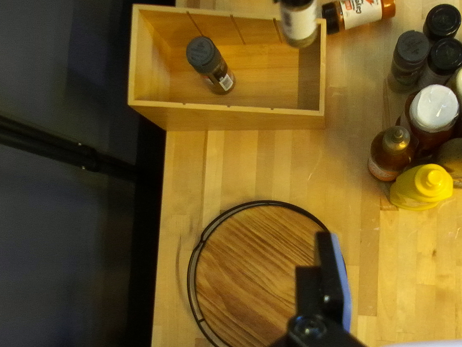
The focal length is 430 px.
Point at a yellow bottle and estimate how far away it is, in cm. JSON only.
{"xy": [422, 186], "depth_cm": 51.7}
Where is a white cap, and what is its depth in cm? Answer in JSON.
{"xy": [435, 104], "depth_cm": 51.1}
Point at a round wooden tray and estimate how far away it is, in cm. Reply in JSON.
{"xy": [257, 243], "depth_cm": 65.4}
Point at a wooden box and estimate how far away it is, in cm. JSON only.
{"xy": [273, 68], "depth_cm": 69.0}
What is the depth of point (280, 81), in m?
0.69
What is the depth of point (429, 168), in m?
0.52
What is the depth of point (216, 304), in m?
0.66
